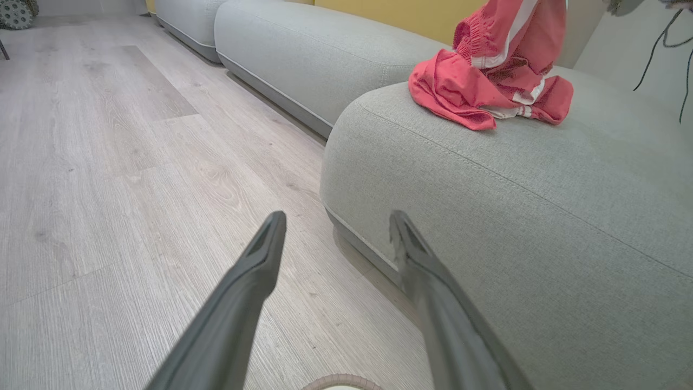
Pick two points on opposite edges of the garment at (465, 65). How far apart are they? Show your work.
Actual span ≈ 20.1 cm
Opposite edges: (413, 70), (554, 59)
Apparent span = √((554 - 413)² + (70 - 59)²) = 141 px
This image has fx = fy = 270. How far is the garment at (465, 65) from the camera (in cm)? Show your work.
Depth = focal length × actual span / apparent span = 270 × 20.1 / 141 = 38.5 cm
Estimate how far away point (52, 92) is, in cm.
106.1
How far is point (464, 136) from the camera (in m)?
0.365
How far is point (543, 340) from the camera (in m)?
0.306
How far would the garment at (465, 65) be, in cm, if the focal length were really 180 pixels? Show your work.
Depth = focal length × actual span / apparent span = 180 × 20.1 / 141 = 25.7 cm
